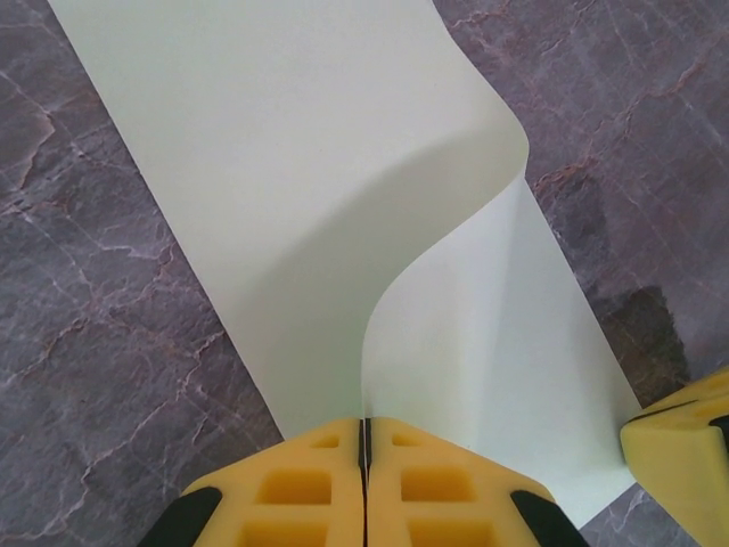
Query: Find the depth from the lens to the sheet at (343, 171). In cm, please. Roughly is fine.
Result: 12
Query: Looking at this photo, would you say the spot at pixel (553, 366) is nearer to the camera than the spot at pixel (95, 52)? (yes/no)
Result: No
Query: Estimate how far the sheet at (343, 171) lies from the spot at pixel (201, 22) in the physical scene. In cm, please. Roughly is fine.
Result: 5
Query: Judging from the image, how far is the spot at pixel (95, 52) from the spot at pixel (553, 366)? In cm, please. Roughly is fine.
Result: 15
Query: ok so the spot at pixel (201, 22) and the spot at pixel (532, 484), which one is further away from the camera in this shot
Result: spot at pixel (201, 22)
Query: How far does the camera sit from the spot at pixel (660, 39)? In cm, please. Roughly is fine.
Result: 15
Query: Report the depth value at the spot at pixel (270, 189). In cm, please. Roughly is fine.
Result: 11
